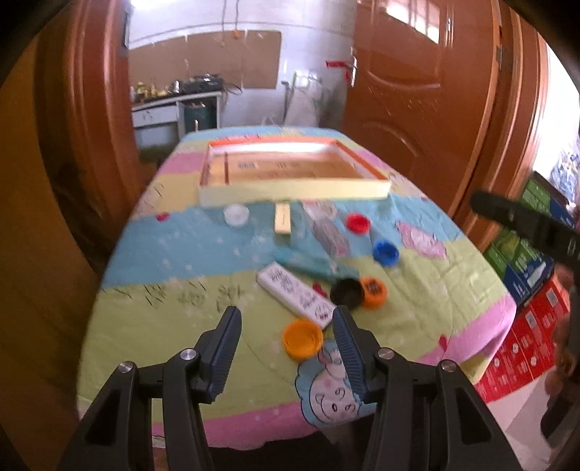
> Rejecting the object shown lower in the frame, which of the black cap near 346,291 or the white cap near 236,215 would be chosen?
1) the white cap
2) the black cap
1
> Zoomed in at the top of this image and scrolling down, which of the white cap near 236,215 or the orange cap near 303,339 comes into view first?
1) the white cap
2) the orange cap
1
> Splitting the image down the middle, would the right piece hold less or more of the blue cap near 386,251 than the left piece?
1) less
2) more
2
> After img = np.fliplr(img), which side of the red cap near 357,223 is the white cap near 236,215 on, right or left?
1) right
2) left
1
